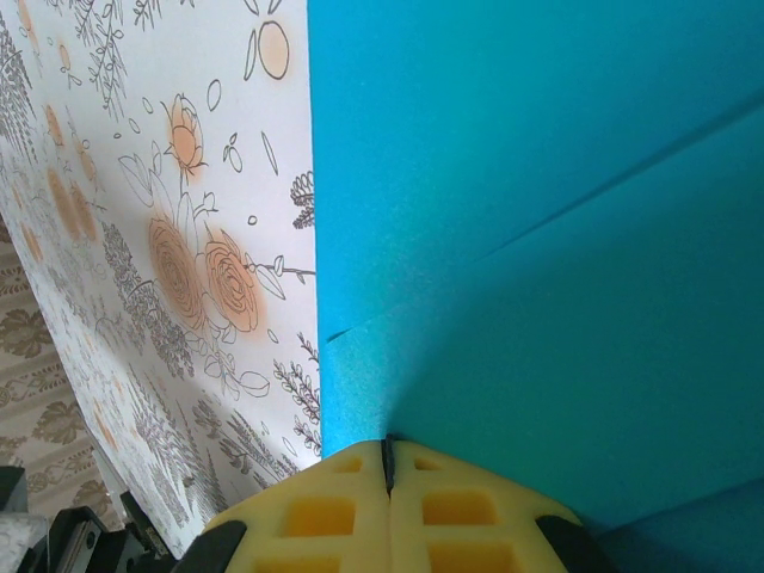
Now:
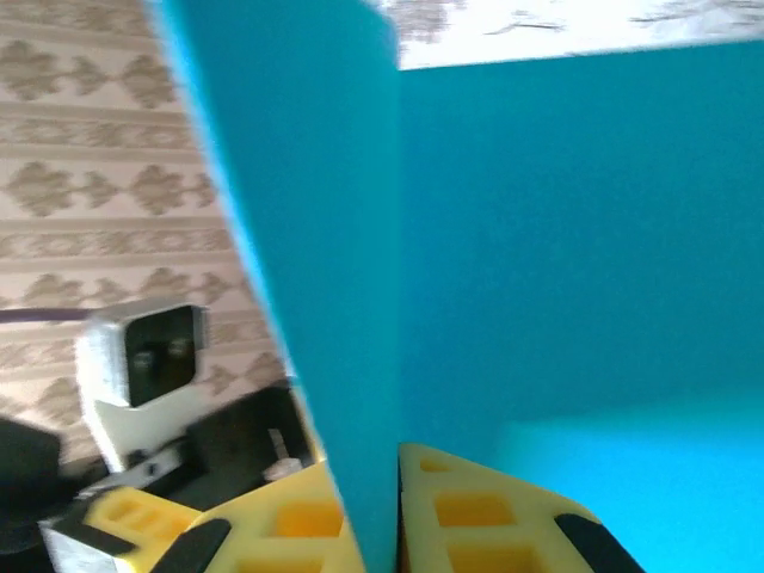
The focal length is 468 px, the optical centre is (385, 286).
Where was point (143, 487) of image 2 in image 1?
out of view
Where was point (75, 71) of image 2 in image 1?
out of view
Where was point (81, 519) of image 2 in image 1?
out of view
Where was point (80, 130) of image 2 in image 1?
out of view
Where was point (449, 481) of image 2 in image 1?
on the gripper
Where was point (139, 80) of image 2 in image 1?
out of view
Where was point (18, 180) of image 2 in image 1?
out of view
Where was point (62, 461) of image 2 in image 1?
out of view
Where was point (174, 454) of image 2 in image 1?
out of view
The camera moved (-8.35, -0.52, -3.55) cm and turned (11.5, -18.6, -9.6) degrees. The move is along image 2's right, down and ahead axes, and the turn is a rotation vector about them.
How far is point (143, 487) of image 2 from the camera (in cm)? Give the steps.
Same point in image 1: out of view, so can't triangulate
Depth: about 20.4 cm
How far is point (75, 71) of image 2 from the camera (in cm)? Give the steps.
Same point in image 1: out of view, so can't triangulate
Depth: about 57.2 cm
